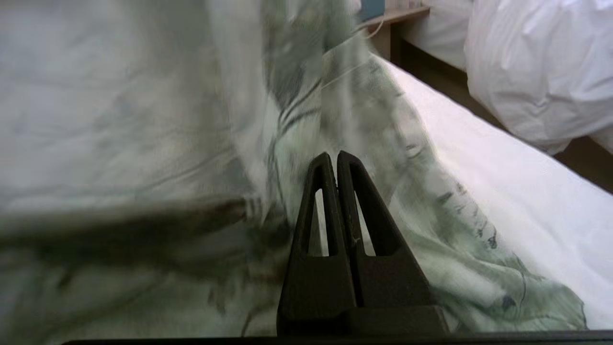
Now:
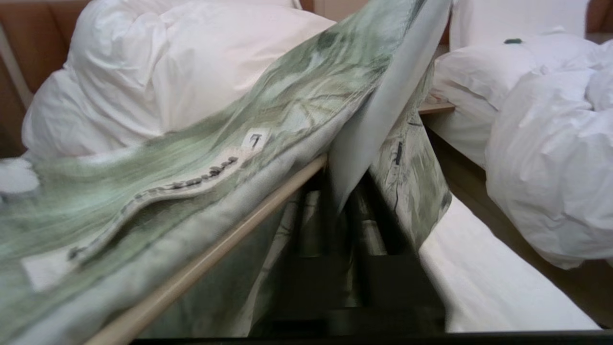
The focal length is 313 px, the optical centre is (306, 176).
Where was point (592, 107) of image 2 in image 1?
out of view
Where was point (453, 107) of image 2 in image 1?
[427, 9]
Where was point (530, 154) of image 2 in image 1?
[510, 38]
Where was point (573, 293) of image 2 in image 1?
hidden
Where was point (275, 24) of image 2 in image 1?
out of view
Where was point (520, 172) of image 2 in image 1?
[501, 60]
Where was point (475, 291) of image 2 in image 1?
[458, 174]
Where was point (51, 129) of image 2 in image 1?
out of view
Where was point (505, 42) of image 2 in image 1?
out of view
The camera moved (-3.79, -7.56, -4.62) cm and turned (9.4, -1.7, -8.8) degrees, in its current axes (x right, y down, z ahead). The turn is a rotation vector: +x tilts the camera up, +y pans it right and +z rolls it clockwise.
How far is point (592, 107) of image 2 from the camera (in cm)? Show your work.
Same point in image 1: out of view, so can't triangulate
Depth by eye ~ 88.3 cm
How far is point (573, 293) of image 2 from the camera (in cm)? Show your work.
Same point in image 1: hidden, so can't triangulate
Depth by eye ~ 100.0 cm
